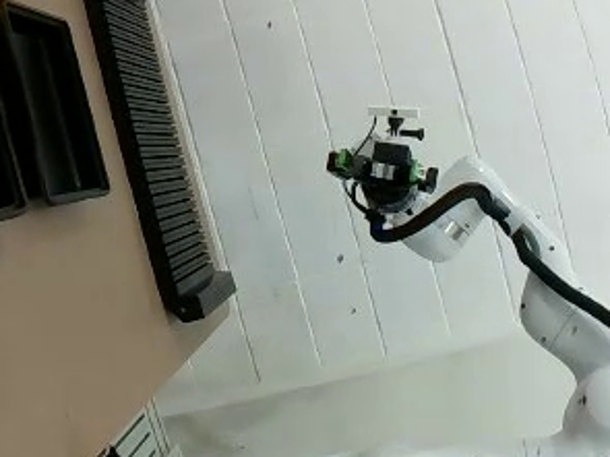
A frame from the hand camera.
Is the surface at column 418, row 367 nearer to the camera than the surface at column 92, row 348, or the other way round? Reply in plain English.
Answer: Of the surface at column 418, row 367 and the surface at column 92, row 348, the one nearer the lens is the surface at column 92, row 348.
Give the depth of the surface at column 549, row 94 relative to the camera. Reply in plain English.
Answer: From the viewpoint of this photo, the surface at column 549, row 94 is 6.5 feet away.
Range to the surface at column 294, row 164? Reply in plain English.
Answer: The distance from the camera to the surface at column 294, row 164 comes out to 6.8 feet.
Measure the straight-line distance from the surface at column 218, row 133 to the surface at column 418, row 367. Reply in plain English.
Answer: Measured in 3D, the distance from the surface at column 218, row 133 to the surface at column 418, row 367 is 2.8 feet.
